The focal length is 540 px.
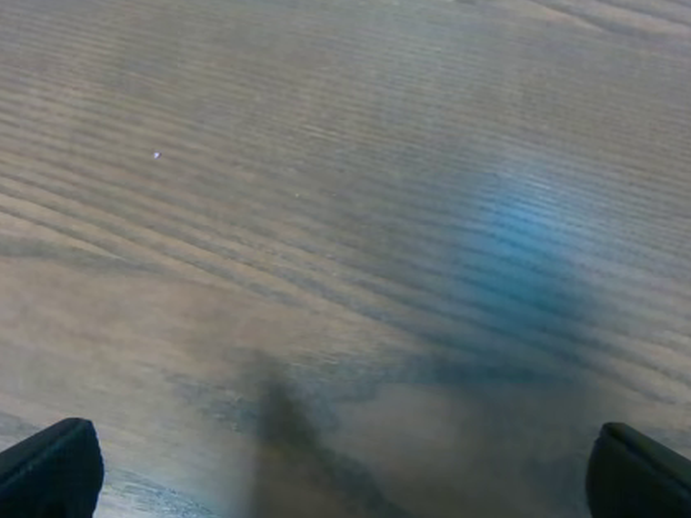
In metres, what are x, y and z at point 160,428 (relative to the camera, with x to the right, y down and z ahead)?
(-0.060, 0.055, 0.172)

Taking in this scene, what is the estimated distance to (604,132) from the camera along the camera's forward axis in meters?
0.232

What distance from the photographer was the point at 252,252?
0.202 metres

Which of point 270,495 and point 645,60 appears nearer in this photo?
point 270,495

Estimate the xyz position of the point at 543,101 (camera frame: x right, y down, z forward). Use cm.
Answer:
(8.8, -7.1, 23.9)

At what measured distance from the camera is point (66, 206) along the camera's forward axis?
0.685ft

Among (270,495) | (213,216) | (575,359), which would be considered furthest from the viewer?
(213,216)

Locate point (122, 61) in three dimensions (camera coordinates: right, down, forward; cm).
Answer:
(-10.3, -9.1, 24.5)

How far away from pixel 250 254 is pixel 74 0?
17.3 cm

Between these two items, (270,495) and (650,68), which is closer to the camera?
(270,495)

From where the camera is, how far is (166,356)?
0.183 m

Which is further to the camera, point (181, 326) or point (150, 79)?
point (150, 79)

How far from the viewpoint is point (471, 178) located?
0.718 feet

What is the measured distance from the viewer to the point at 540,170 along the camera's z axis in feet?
0.726

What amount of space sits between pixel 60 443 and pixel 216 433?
0.092m

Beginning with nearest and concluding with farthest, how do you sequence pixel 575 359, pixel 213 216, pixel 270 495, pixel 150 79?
1. pixel 270 495
2. pixel 575 359
3. pixel 213 216
4. pixel 150 79

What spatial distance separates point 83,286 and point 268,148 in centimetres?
9.0

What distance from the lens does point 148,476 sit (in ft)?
0.543

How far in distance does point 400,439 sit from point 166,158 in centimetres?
14.4

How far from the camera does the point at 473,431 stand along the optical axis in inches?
6.84

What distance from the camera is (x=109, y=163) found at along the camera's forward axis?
0.718ft

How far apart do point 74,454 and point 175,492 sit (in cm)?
8.6

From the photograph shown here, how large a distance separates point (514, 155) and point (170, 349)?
156 mm
